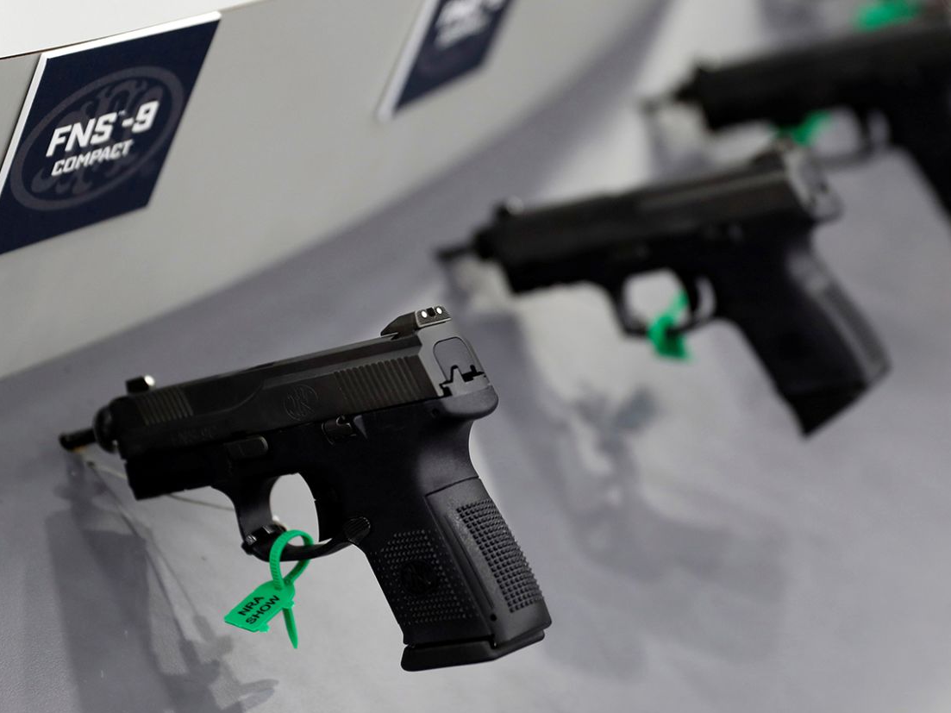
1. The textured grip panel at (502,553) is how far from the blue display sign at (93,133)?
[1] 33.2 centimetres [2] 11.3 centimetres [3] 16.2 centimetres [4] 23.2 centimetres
[4] 23.2 centimetres
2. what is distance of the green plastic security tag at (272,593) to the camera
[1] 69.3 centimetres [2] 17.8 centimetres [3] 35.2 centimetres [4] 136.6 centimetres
[1] 69.3 centimetres
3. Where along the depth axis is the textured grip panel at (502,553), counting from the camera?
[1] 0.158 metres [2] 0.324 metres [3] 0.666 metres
[3] 0.666 metres
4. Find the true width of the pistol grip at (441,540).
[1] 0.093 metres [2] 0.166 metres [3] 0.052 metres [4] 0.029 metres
[3] 0.052 metres
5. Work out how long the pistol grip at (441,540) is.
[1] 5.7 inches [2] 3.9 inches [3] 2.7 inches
[2] 3.9 inches
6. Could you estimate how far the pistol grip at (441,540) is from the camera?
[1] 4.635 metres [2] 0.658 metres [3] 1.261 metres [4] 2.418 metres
[2] 0.658 metres
